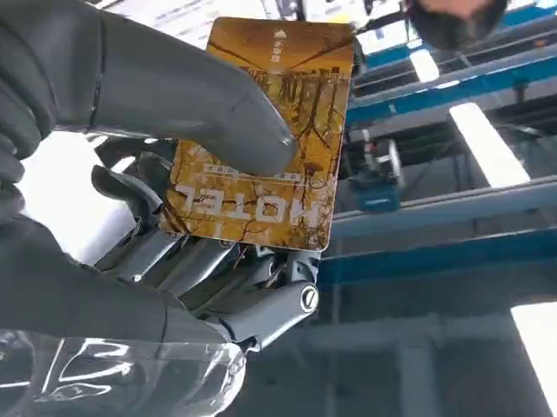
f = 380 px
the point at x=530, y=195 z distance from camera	188 cm
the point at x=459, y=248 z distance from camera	193 cm
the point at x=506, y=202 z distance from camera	194 cm
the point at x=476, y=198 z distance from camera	197 cm
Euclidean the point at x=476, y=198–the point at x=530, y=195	25 cm
